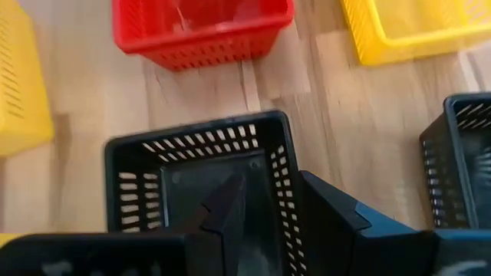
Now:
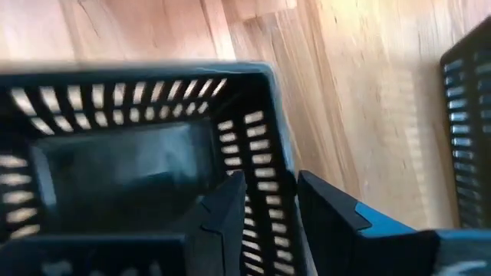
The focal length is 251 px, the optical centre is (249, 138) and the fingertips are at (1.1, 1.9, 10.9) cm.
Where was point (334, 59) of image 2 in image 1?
[337, 131]
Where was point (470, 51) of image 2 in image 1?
[440, 132]
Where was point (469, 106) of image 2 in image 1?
[439, 174]
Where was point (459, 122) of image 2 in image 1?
[436, 186]
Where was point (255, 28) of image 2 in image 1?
[279, 105]
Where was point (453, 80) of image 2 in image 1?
[429, 153]
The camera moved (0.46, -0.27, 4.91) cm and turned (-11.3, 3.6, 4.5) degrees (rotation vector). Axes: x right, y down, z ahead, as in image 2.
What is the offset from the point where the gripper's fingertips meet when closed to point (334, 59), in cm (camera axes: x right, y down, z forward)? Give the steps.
Match in image 1: (337, 131)
Lens distortion: small
Corrected for the turn = (337, 131) rotated by (11.3, -3.6, -4.5) degrees = (319, 75)
Disparity in y = 75 - 59 = 16 px
Pixels from centre = 75 - 138 = -63 px
Depth = (focal length · move down - pixels from centre · move ahead) / disparity = (251 · (-0.27) - (-63) · 4.91) / 16 = (-67.77 - (-309.33)) / 16 = 241.56 / 16 = 15.1 cm
Right of the camera = (x - centre x) · depth / focal length = (334 - 249) · 15.1 / 251 = 5.1 cm
Down from the camera = (y - centre y) · depth / focal length = (59 - 138) · 15.1 / 251 = -4.8 cm
From the fingertips = (right, down, depth) - fingertips = (5.1, -4.8, 15.1) - (1.1, 1.9, 10.9) = (4.0, -6.7, 4.2) cm
Would closing now pinch that exact spot? no
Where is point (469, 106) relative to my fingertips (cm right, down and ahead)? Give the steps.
Match in image 1: (439, 174)
Lens distortion: small
Corrected for the turn = (439, 174) rotated by (11.3, -3.6, -4.5) degrees = (415, 110)
Disparity in x = 415 - 469 = -54 px
Pixels from centre = 415 - 249 = 166 px
Depth = (focal length · move right - pixels from centre · move ahead) / disparity = (251 · 0.46 - 166 · 4.91) / (-54) = (115.46 - 815.06) / (-54) = -699.6 / (-54) = 13.0 cm
Right of the camera ≈ 11.6 cm
Down from the camera ≈ -1.7 cm
From the fingertips = (right, down, depth) - fingertips = (11.6, -1.7, 13.0) - (1.1, 1.9, 10.9) = (10.5, -3.6, 2.1) cm
Would closing now pinch that exact spot? no
